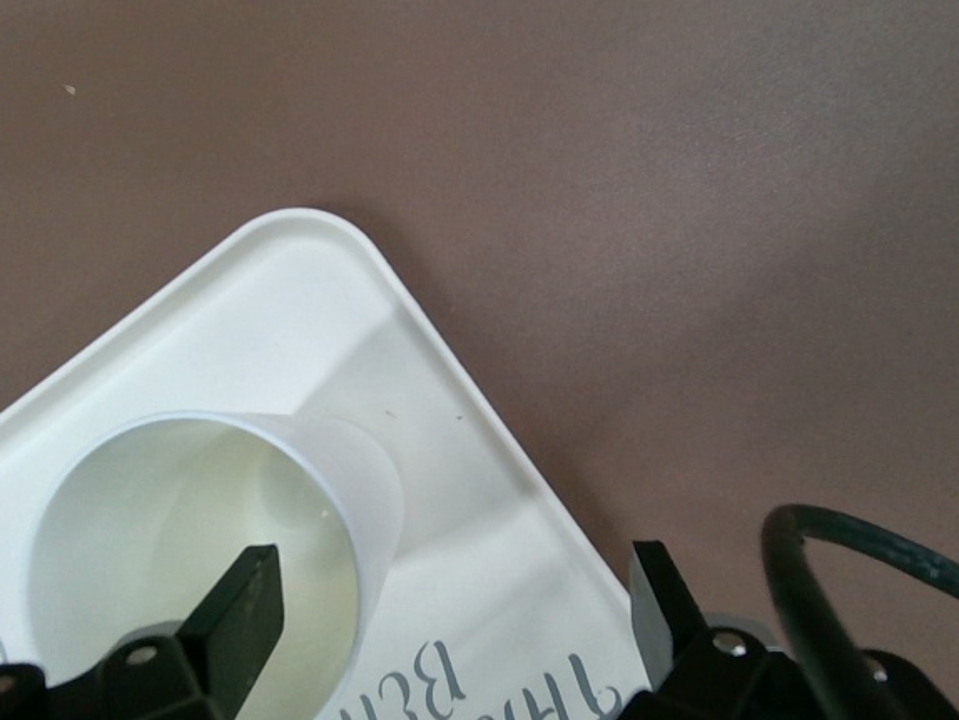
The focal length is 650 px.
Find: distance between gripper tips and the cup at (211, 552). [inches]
3.2 inches, roughly.
